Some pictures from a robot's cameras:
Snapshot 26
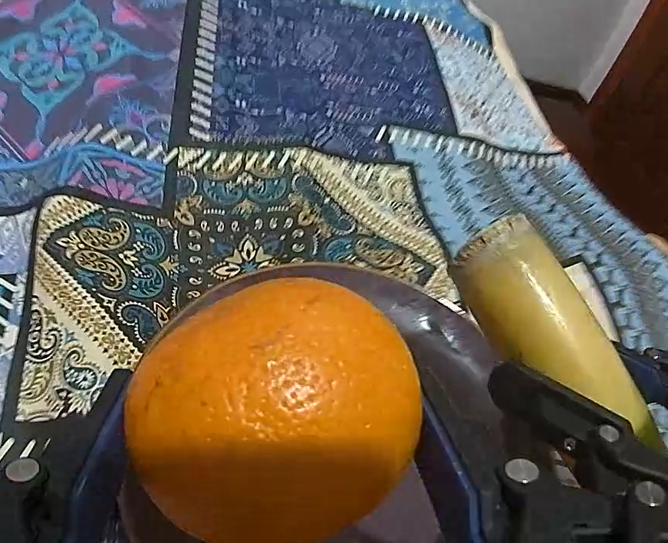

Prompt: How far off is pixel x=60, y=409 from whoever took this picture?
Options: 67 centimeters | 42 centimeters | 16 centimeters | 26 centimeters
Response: 16 centimeters

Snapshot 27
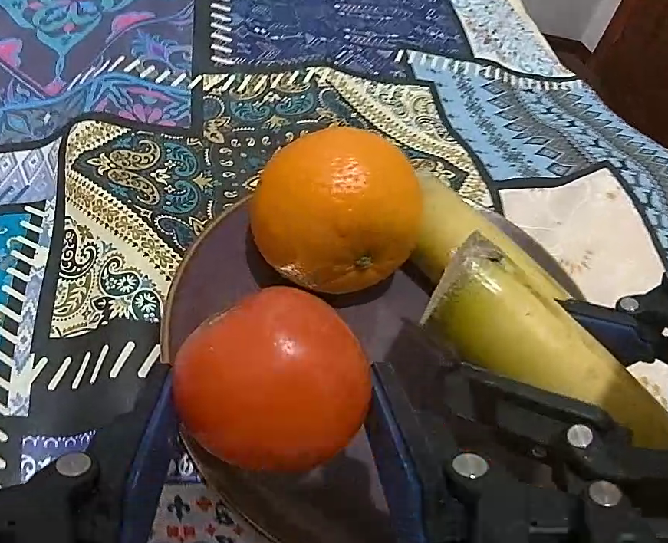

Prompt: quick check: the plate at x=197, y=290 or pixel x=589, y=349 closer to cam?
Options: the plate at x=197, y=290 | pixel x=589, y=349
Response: pixel x=589, y=349

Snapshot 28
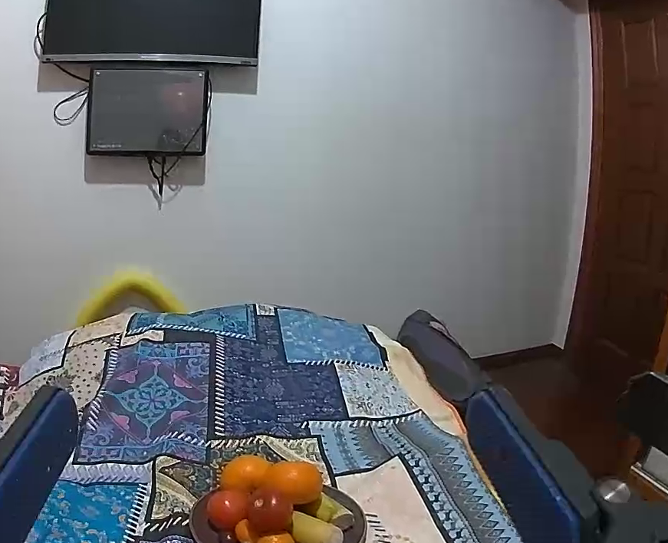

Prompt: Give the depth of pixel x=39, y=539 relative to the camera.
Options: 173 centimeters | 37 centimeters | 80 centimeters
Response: 37 centimeters

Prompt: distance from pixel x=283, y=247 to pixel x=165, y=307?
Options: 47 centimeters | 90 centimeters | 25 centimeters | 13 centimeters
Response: 47 centimeters

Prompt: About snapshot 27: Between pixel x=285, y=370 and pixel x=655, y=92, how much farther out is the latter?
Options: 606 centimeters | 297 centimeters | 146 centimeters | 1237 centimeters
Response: 146 centimeters

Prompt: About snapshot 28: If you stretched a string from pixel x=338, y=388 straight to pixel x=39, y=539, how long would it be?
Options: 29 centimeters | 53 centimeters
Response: 53 centimeters

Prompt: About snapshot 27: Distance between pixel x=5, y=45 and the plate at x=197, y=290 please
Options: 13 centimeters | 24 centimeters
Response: 24 centimeters

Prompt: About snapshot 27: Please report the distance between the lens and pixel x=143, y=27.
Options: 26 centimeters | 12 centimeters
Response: 26 centimeters

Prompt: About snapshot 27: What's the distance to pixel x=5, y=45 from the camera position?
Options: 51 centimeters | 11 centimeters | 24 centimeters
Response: 24 centimeters

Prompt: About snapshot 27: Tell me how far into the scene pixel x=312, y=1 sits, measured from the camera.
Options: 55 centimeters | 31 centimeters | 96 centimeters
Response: 31 centimeters

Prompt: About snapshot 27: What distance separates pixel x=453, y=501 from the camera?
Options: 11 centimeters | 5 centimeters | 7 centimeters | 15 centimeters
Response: 7 centimeters

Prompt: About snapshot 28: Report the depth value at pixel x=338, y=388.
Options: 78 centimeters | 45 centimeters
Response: 78 centimeters

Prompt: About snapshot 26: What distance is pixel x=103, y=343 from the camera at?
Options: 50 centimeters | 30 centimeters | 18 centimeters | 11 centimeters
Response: 18 centimeters

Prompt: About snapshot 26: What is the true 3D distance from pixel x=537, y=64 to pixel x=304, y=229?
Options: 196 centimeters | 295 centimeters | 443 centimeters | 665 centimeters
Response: 196 centimeters

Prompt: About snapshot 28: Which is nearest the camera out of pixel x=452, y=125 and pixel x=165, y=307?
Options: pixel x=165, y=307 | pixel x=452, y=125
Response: pixel x=165, y=307

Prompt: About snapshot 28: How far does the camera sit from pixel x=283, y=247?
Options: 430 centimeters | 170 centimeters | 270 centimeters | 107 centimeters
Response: 170 centimeters

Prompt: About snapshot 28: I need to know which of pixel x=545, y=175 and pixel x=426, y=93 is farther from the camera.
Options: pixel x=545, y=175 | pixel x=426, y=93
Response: pixel x=545, y=175

